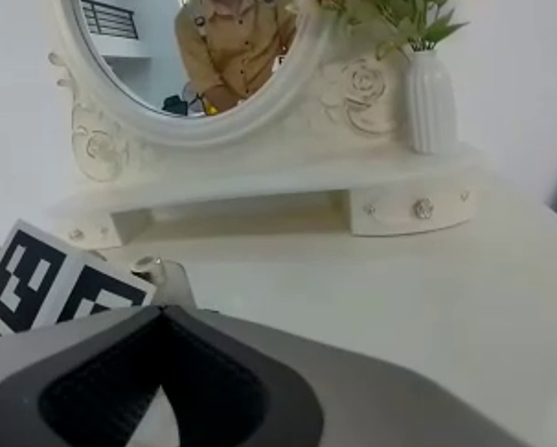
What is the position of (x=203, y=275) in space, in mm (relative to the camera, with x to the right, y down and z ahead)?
(-100, 73, 380)

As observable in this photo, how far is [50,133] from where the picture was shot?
1.509 feet

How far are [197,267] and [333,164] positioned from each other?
24.4 centimetres

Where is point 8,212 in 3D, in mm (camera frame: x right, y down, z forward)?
(-842, 2, 607)

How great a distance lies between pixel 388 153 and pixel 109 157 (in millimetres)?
502

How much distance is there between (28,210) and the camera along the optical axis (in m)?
0.59

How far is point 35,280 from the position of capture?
4.39 inches

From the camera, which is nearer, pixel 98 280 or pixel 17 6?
pixel 98 280

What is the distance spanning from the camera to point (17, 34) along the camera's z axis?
1.114 feet

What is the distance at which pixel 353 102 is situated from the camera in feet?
1.36

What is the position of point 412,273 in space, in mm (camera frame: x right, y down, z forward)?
(150, 56, 328)

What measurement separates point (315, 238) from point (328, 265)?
0.07m

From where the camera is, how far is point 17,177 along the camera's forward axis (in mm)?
535

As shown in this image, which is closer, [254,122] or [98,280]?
[98,280]

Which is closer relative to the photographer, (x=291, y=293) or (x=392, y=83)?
(x=291, y=293)

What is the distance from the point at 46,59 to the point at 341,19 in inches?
22.68

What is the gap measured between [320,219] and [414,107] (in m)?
0.21

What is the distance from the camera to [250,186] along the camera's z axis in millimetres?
385

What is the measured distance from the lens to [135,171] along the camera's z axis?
49.9 centimetres

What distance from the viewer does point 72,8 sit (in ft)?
1.08

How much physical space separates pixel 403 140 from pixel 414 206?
0.12 m
